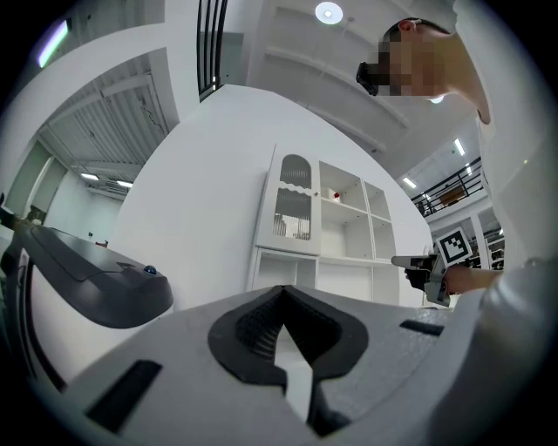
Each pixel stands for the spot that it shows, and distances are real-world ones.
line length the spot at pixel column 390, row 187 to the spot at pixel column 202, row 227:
222.9 cm
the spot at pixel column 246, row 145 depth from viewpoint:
103.9 cm
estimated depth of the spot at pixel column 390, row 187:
152.0 cm
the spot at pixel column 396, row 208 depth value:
138.4 cm
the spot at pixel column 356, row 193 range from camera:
94.1 cm
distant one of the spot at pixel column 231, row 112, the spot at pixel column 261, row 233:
the spot at pixel column 231, row 112
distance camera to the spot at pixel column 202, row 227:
72.2 cm
